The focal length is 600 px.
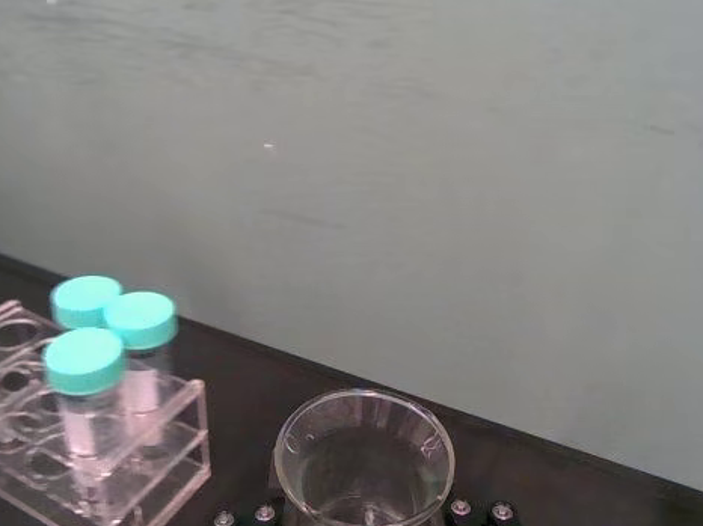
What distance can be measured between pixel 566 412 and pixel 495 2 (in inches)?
18.31

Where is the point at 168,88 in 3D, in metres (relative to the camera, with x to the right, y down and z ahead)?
(-0.230, -0.219, 0.736)

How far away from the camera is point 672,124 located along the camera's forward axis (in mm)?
519

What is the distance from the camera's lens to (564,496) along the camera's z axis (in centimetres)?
36.7

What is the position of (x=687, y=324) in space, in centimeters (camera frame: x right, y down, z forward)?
(33.2, 6.1, 59.4)

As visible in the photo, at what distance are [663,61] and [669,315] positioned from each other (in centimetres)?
24.9

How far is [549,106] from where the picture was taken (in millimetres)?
557

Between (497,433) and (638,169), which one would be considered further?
(638,169)

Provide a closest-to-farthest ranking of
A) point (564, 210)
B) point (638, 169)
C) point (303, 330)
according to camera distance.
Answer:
point (638, 169) → point (564, 210) → point (303, 330)

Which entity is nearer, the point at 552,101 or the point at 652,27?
the point at 652,27

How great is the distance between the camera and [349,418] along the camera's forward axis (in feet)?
0.513

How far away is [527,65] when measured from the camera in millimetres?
548

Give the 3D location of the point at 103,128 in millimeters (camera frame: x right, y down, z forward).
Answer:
(-345, -186, 811)

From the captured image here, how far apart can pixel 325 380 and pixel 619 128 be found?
34.8 centimetres

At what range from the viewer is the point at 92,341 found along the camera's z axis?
26.6 centimetres

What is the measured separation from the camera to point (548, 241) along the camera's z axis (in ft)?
2.031

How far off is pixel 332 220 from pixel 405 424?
57.8cm

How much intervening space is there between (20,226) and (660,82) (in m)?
0.977

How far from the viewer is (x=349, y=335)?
80.0 centimetres

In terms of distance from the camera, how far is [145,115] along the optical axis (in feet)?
2.523

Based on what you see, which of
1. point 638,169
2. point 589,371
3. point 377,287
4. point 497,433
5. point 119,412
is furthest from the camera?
point 377,287

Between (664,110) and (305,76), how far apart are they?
0.356 metres

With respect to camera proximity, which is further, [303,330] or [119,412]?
[303,330]
